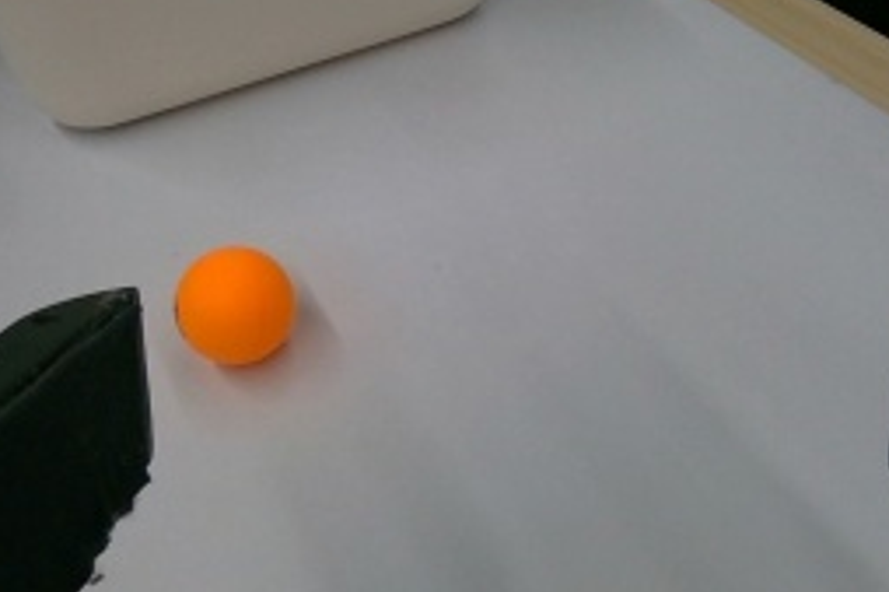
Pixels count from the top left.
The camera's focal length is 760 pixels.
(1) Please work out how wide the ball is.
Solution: I'd estimate 0.04 m.
